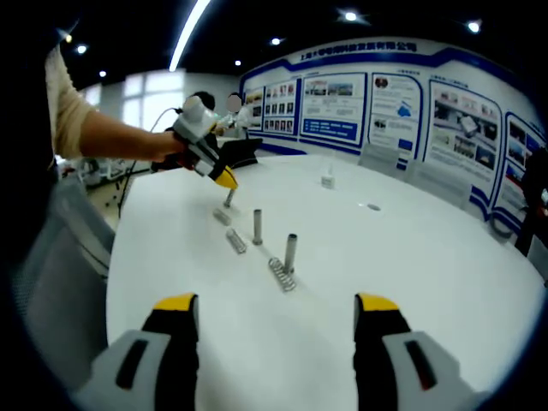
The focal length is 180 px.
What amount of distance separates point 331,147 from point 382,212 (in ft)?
7.429

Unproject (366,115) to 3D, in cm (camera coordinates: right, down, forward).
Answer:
(112.5, -120.8, 181.0)

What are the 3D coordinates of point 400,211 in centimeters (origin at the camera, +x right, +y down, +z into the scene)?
(36.4, -0.3, 44.1)

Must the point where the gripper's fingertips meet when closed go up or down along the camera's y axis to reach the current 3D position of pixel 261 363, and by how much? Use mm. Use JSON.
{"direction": "down", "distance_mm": 73}

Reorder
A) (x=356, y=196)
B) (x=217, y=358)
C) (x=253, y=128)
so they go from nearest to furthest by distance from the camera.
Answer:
(x=217, y=358) → (x=356, y=196) → (x=253, y=128)

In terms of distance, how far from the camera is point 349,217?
38.4 centimetres

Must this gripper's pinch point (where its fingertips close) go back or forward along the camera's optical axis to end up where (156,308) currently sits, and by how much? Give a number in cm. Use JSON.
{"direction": "back", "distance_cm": 4.8}

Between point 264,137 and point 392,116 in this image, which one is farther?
point 264,137

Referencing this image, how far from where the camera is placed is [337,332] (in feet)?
0.489

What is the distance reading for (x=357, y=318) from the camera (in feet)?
0.302

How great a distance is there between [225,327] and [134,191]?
1.805ft

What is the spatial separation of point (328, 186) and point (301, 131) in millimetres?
2582

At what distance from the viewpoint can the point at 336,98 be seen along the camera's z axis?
6.728ft

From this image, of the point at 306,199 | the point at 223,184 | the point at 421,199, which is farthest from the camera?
the point at 421,199

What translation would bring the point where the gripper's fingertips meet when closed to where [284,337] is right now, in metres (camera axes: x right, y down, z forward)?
(0.004, 0.062, 0.020)

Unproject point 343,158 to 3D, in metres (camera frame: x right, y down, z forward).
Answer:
(0.931, -0.738, 2.309)

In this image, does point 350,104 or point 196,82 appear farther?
point 196,82

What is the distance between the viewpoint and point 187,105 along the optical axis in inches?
9.47

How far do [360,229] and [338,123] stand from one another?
2.341 metres

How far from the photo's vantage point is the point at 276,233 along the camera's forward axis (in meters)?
0.314

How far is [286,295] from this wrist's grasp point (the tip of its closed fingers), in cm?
7.9

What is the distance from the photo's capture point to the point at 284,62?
8.384 ft

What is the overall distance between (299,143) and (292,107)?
68.0 centimetres

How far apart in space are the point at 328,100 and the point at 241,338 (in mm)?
2789

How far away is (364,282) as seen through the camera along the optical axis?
8.38 inches

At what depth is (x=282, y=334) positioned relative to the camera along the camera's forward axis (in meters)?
0.149

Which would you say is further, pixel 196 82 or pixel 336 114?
pixel 196 82
